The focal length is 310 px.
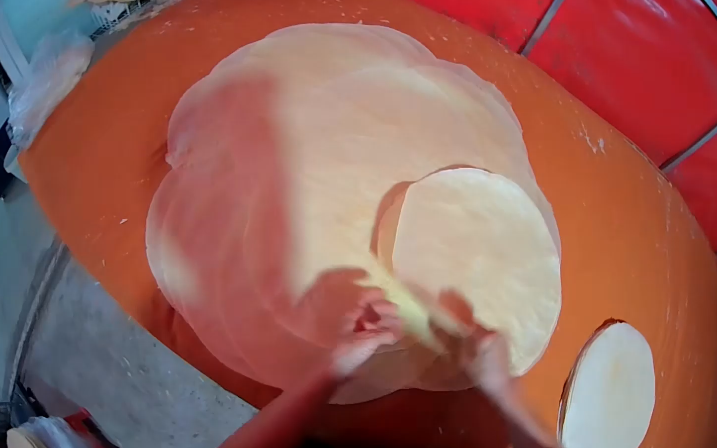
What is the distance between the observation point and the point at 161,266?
16.22 inches

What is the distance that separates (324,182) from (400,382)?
346 millimetres

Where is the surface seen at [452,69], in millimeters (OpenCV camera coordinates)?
(239, -409, 702)

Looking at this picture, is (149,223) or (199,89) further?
(199,89)

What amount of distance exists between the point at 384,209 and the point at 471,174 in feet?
0.594

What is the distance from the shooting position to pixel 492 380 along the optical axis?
0.312 metres

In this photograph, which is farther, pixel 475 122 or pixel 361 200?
pixel 475 122

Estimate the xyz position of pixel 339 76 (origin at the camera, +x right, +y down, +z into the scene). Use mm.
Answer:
(-45, -326, 619)

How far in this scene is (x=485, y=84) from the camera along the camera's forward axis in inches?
27.91

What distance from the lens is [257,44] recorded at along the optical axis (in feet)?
2.112

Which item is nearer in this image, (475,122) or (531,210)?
(531,210)

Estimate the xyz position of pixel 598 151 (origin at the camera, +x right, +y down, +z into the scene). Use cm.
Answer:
(76.3, -24.7, 73.4)

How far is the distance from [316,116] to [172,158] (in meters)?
0.289

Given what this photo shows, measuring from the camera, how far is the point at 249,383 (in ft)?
1.180

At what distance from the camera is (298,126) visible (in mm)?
547

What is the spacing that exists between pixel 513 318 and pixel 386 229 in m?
0.277

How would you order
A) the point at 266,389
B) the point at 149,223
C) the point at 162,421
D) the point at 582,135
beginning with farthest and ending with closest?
the point at 162,421, the point at 582,135, the point at 149,223, the point at 266,389

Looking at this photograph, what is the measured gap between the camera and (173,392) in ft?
3.417

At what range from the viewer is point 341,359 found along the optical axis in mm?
296

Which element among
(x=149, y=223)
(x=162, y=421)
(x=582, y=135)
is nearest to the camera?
(x=149, y=223)

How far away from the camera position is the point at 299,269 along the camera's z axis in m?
0.452

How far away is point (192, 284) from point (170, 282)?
4.1 centimetres

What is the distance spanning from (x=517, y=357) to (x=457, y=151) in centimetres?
42.0
